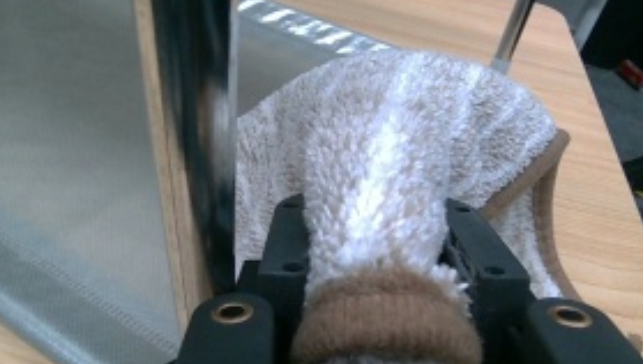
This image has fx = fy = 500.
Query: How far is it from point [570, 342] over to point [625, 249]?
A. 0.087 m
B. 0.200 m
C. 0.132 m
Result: B
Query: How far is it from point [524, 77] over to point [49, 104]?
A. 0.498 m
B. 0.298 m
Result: B
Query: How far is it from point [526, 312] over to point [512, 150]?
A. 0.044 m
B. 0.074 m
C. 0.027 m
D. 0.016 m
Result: B
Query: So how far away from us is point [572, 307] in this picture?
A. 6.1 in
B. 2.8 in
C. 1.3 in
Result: B
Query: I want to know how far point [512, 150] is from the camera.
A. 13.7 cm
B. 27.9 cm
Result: A
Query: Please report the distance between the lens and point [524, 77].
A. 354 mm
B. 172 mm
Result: A
